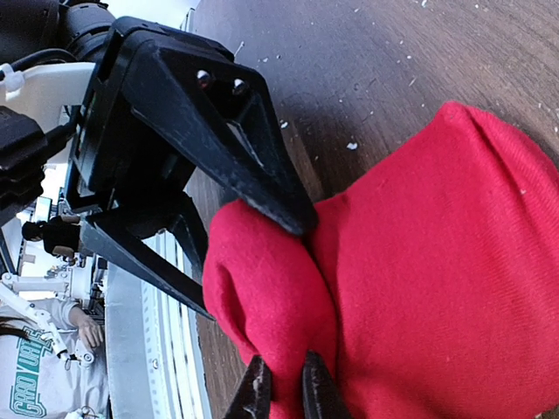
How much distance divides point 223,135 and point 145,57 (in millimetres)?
39

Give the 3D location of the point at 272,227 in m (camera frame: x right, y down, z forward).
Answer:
(-0.003, 0.007, 0.098)

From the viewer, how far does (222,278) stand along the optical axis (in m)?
0.096

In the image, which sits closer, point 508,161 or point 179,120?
point 508,161

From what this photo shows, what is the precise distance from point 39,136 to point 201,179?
14.1 cm

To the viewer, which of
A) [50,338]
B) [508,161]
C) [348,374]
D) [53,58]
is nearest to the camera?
[508,161]

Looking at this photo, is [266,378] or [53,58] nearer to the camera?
[266,378]

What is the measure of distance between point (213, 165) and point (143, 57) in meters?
0.045

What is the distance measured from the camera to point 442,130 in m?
0.077

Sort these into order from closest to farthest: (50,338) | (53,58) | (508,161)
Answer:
(508,161) → (53,58) → (50,338)

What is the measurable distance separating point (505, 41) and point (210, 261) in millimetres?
124

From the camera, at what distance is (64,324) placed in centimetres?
68.3

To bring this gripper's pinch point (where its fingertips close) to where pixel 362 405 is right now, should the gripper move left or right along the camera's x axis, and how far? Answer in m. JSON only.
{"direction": "right", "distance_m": 0.024}

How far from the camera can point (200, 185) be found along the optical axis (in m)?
0.224

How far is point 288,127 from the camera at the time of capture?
14.6 cm

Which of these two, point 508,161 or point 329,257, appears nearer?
point 508,161

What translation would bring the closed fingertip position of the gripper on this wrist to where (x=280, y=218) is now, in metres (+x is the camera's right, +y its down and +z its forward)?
(-0.002, -0.051, 0.003)

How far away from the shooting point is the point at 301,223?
97mm

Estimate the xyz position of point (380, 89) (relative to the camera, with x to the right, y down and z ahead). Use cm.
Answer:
(3.7, -4.5, 10.4)

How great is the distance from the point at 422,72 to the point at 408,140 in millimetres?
27

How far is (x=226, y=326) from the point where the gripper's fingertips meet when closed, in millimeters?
25

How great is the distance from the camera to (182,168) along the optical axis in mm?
152

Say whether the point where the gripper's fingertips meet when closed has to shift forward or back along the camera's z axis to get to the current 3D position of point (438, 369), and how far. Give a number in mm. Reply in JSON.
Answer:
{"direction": "back", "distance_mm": 28}

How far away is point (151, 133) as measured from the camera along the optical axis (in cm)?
11.6

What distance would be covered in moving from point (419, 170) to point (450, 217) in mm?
17

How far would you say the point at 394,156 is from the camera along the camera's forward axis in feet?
0.295

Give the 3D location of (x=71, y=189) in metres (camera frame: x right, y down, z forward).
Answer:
(-0.107, -0.009, 0.124)
